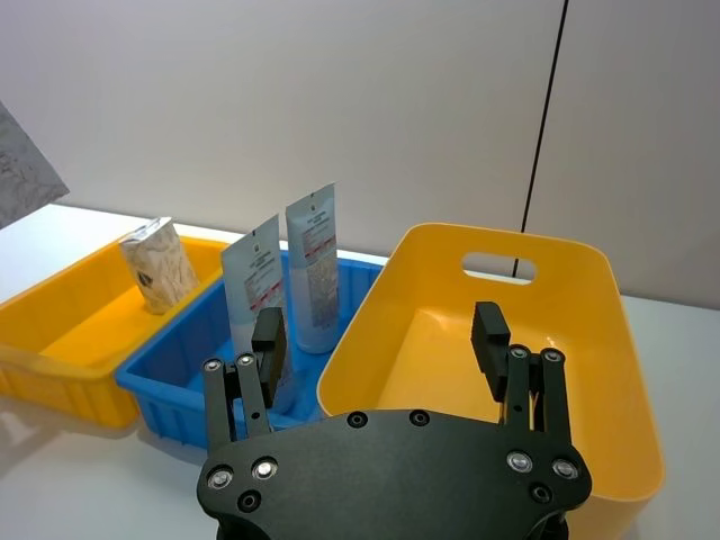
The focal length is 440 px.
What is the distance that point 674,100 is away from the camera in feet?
1.570

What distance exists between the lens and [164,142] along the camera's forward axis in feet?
2.317

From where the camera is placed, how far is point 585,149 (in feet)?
1.738

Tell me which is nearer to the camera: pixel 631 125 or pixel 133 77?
pixel 631 125

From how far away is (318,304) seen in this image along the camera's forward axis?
430 mm

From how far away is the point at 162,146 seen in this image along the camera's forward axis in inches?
28.02

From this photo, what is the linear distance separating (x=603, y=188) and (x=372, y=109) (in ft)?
1.011

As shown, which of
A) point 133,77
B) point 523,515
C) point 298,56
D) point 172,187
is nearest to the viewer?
point 523,515

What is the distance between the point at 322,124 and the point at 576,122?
1.062 ft

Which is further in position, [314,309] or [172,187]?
[172,187]

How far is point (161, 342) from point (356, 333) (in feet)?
0.556

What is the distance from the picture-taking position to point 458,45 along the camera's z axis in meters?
0.513

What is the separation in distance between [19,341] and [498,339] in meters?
0.502

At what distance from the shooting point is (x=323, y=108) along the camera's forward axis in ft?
1.970

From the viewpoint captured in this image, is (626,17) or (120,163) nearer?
(626,17)

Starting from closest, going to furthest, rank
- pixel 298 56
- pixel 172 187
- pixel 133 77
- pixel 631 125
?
1. pixel 631 125
2. pixel 298 56
3. pixel 133 77
4. pixel 172 187

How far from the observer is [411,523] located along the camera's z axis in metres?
0.097

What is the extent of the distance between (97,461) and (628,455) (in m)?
0.400

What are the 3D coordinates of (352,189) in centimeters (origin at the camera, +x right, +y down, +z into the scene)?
(-1.4, -11.5, 65.1)

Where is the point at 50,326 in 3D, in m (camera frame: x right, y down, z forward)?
(-0.345, 0.065, 0.484)

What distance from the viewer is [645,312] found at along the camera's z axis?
1.803ft

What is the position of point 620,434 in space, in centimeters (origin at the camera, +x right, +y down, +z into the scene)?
(17.8, 11.5, 30.2)

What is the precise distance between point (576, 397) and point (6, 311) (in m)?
0.566
